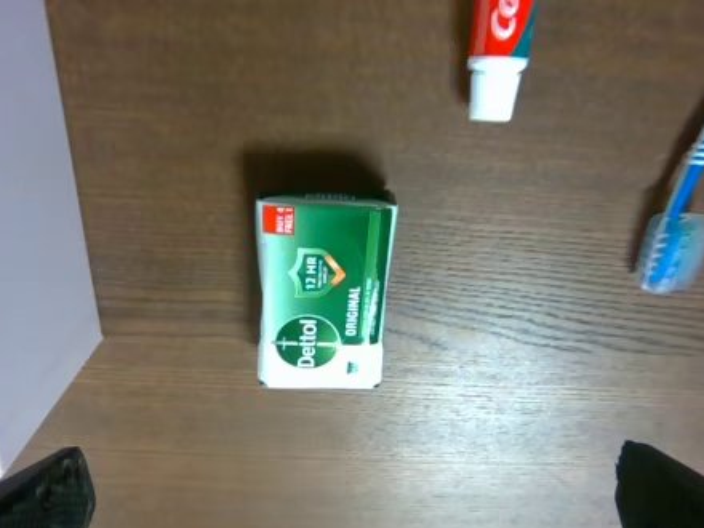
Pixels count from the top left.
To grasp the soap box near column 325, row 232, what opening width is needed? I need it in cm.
Approximately 5.1 cm.

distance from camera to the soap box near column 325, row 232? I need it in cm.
Approximately 20.7 cm.

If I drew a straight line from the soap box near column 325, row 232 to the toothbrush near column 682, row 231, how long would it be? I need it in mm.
Approximately 160 mm.

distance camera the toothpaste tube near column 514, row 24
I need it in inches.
Approximately 7.3 in.

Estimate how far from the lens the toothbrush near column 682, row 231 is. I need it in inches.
Approximately 9.1 in.

